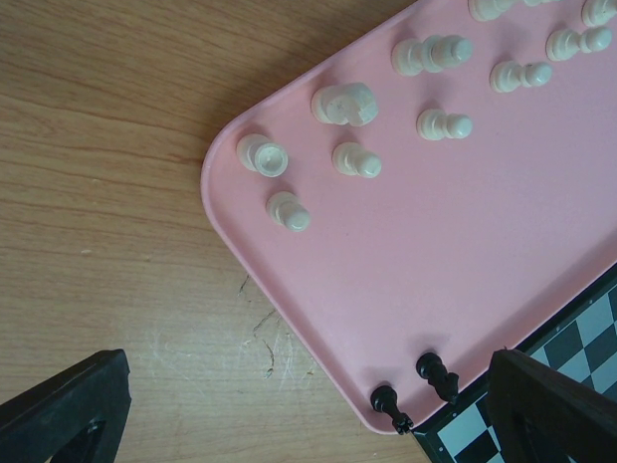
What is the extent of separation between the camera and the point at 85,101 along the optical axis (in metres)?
0.15

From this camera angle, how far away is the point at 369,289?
0.721 feet

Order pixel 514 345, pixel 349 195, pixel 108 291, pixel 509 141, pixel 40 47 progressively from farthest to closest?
pixel 514 345 → pixel 509 141 → pixel 349 195 → pixel 108 291 → pixel 40 47

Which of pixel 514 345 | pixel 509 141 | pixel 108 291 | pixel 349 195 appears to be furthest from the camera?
pixel 514 345

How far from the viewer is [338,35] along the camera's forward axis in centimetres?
17.7

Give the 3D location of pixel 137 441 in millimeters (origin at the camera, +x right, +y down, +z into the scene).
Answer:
(-88, 109, 198)

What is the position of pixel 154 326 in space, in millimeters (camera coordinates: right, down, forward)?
(-73, 45, 184)

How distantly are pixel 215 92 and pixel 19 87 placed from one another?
7.1cm

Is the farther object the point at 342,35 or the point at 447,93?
the point at 447,93

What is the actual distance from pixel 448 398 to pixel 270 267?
0.13 metres

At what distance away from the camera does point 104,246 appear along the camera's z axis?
16.7 cm

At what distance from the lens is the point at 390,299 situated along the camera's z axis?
0.23 m

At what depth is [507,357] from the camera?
0.289 feet

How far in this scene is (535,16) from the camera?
0.21m

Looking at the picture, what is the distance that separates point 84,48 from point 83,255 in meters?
0.08

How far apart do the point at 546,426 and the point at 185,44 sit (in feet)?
0.56

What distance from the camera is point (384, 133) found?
0.641 ft

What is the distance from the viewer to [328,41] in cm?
17.6

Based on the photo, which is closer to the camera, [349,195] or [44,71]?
[44,71]

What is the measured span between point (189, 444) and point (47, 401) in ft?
0.56

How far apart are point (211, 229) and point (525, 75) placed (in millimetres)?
170

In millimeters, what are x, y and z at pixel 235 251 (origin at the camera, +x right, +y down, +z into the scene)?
(-32, 9, 172)

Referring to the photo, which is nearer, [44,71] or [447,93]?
[44,71]
